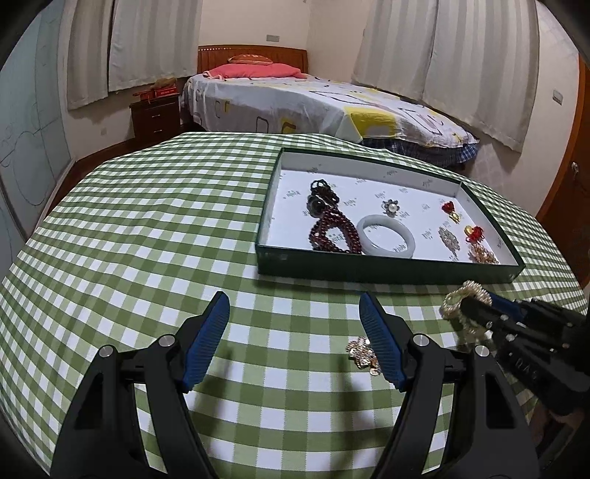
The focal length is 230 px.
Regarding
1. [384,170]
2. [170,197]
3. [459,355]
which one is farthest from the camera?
[384,170]

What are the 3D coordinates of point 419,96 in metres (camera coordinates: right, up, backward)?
(1.031, 1.179, -1.415)

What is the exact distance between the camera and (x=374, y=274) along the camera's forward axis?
0.606 feet

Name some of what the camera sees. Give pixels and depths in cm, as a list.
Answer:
- checked tablecloth (140, 236): 20.8 cm
- green tray (387, 267): 17.6 cm

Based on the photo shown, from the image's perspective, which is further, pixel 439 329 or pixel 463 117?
pixel 463 117

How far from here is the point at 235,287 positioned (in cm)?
17.9

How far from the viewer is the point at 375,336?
3.58 inches

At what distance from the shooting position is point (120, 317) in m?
0.139

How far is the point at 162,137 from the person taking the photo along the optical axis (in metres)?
1.674

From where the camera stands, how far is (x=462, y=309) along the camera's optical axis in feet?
0.495

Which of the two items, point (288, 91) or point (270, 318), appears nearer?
point (270, 318)

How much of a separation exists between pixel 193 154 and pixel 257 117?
57.2 centimetres

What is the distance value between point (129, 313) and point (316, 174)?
0.303 meters

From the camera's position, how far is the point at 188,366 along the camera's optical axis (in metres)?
0.065

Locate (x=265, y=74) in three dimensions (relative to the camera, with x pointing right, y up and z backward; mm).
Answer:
(-268, 1480, -1663)

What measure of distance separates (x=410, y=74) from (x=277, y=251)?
201.6 centimetres

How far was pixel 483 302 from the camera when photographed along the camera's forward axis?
0.141 m

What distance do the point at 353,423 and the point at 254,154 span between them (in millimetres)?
402
